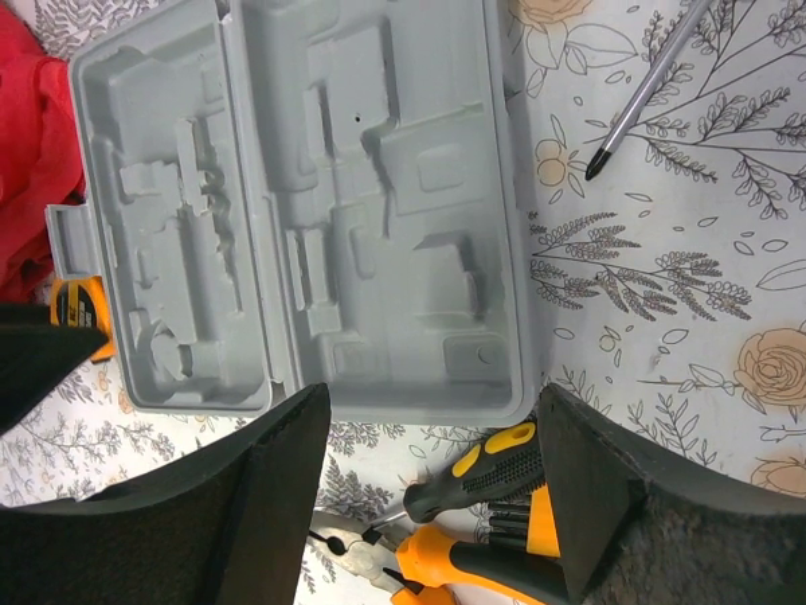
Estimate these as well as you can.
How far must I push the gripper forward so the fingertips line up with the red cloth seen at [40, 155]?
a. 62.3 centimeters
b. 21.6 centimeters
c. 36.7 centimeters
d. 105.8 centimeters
b. 21.6 centimeters
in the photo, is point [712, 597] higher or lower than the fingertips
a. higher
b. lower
b. lower
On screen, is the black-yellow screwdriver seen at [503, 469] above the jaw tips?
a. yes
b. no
b. no
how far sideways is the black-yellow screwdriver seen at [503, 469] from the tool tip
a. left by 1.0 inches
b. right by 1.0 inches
b. right by 1.0 inches
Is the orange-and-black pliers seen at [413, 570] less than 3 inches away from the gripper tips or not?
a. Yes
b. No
b. No
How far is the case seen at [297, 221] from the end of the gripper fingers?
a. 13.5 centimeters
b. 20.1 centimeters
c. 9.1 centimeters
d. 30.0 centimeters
a. 13.5 centimeters
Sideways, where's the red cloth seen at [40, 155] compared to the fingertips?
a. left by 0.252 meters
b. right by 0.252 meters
a. left by 0.252 meters
